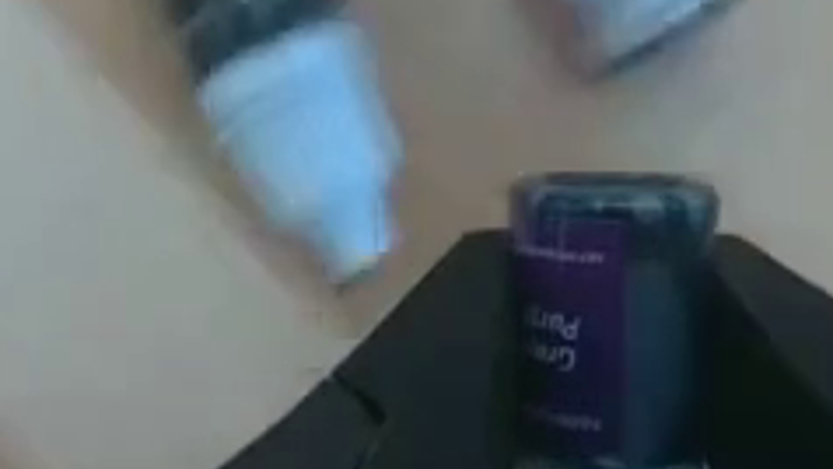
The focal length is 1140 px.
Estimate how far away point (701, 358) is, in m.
0.094
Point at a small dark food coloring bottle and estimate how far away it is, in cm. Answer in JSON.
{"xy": [253, 1], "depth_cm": 12.0}
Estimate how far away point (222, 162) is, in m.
0.135
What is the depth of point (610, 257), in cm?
8.9
